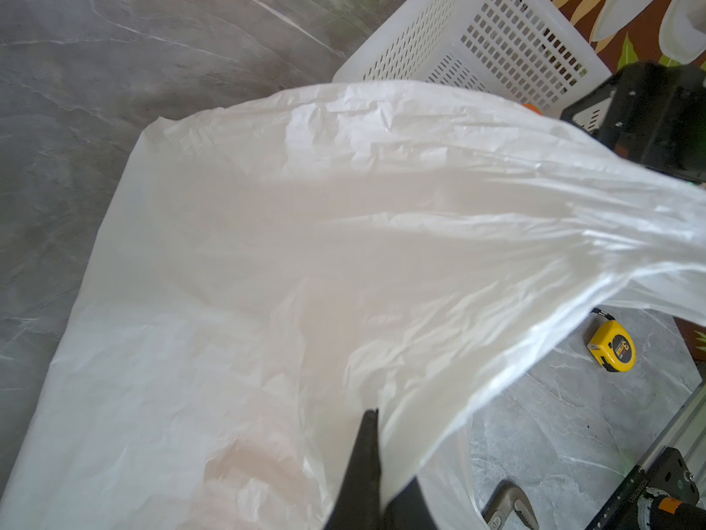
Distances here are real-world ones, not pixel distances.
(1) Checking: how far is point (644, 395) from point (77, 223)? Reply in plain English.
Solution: Taking depth into account, point (644, 395) and point (77, 223) are 708 millimeters apart.
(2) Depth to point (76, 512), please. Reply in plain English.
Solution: The camera is separated from point (76, 512) by 208 millimeters.
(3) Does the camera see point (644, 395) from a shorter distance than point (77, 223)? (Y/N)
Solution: N
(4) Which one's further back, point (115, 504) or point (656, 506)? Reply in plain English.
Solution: Given point (115, 504) and point (656, 506), the farther one from the lens is point (656, 506).
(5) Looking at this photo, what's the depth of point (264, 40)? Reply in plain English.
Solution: The scene depth at point (264, 40) is 357 millimeters.
